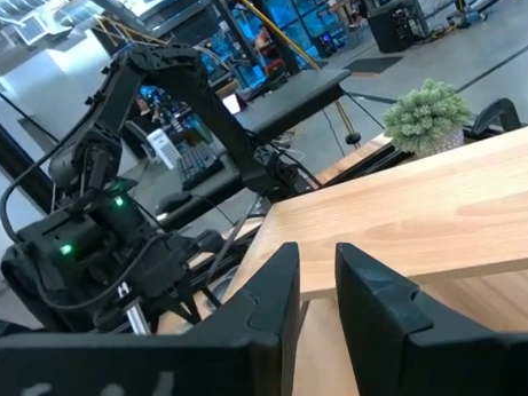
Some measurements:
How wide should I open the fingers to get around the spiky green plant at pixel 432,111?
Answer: 13.7 centimeters.
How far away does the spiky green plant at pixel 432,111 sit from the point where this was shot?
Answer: 64.8 centimeters.
